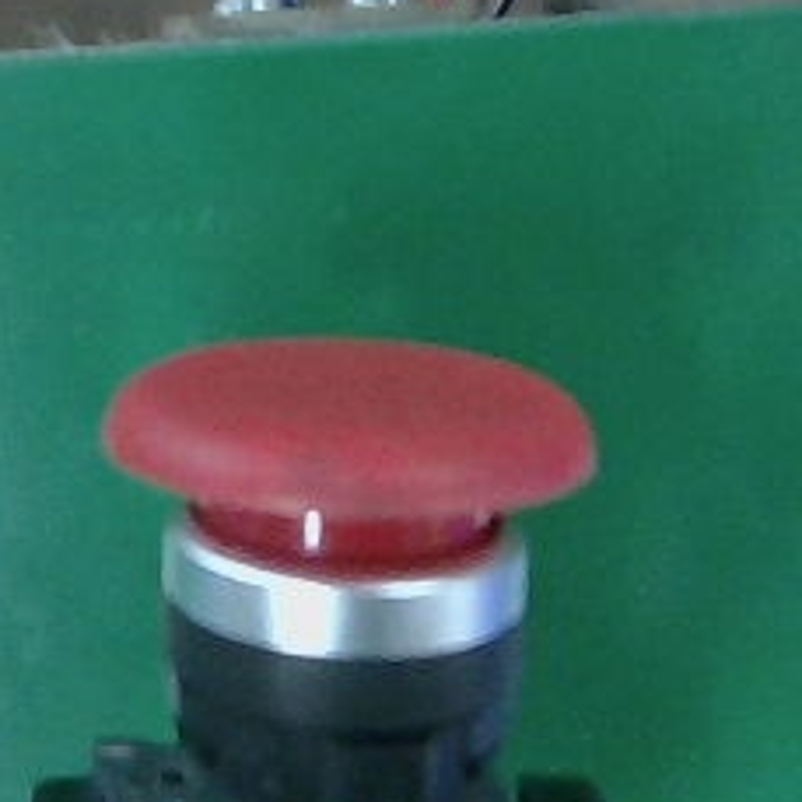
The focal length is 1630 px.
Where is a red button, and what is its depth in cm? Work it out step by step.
Position in the image: (320, 450)
Endpoints: (110, 455), (593, 455)
Apparent size = 593 - 110 = 483 px
True size ~ 4.2 cm
Depth = focal length * true size / apparent size = 1630 * 4.2 / 483 = 14.2 cm
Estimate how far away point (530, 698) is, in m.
0.18
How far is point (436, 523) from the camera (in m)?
0.14
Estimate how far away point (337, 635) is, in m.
0.13
